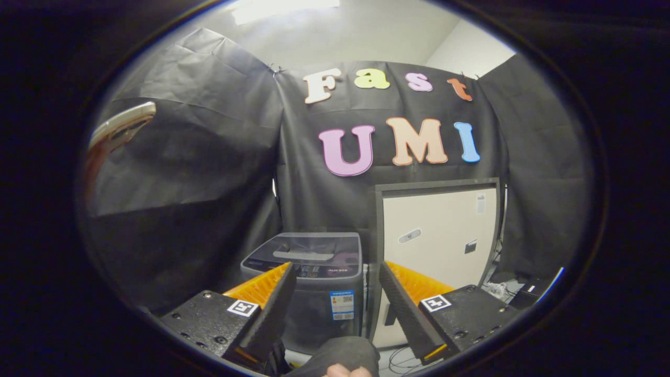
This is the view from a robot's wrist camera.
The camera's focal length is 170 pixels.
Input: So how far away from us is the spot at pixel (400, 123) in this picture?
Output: 61.5 cm or so.
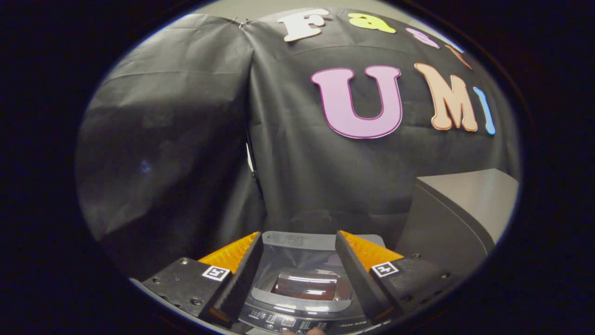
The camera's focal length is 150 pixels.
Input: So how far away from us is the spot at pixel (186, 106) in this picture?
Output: 20.6 cm or so.
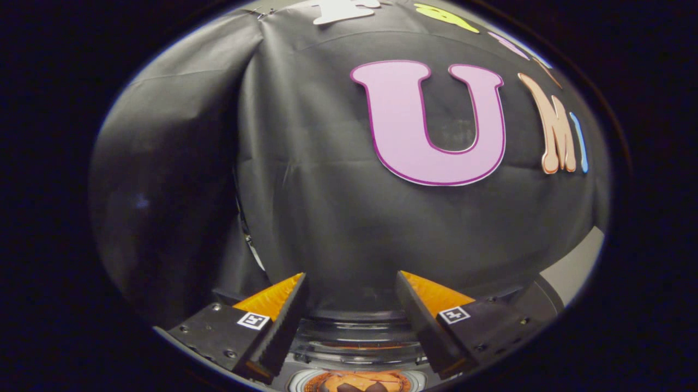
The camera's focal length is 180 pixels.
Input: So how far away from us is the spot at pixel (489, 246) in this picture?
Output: 30.9 cm or so.
